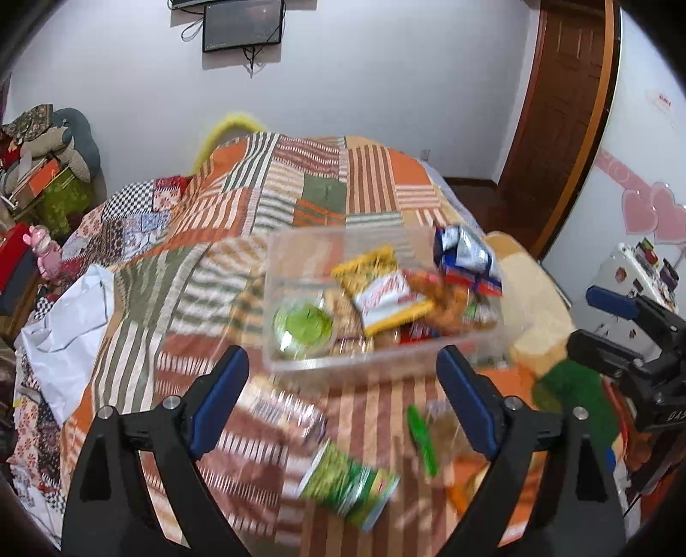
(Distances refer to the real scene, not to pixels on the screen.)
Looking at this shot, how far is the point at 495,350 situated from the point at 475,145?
210.9 centimetres

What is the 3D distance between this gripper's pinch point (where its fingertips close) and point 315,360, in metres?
0.07

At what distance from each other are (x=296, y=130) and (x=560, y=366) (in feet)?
5.18

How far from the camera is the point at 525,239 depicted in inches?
63.12

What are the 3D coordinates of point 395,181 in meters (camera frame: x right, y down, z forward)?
(0.132, -0.247, 0.642)

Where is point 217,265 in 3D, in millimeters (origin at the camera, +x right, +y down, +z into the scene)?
(-170, -15, 325)

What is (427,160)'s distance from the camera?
1.78 meters

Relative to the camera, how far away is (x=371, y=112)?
1.40 meters

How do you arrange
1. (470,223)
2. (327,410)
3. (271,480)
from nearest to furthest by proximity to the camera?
1. (271,480)
2. (327,410)
3. (470,223)

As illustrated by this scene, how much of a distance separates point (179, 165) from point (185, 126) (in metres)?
0.24

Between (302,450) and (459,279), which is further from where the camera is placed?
(459,279)

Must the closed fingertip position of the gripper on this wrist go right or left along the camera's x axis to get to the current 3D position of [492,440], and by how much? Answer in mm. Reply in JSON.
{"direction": "right", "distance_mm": 43}

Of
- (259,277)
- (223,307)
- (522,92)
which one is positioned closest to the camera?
(223,307)

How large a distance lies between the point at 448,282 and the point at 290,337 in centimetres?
15.1

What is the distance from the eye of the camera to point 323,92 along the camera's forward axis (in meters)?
1.22

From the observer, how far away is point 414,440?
199 millimetres

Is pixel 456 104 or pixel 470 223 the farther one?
pixel 456 104

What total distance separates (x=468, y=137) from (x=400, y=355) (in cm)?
211.4

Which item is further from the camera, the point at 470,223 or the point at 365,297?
the point at 470,223

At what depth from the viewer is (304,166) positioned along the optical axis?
23.71 inches

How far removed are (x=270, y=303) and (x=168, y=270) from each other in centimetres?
17.4

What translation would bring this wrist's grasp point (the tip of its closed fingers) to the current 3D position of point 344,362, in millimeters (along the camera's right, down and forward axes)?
(1, 29, 59)

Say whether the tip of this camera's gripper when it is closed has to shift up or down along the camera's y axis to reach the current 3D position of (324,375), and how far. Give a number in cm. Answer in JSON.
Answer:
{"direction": "down", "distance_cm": 4.9}

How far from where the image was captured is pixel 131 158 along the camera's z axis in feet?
3.40

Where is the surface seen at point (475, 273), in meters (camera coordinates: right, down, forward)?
(0.130, -0.003, 0.238)

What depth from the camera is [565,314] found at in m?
0.32

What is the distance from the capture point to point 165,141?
3.550 feet
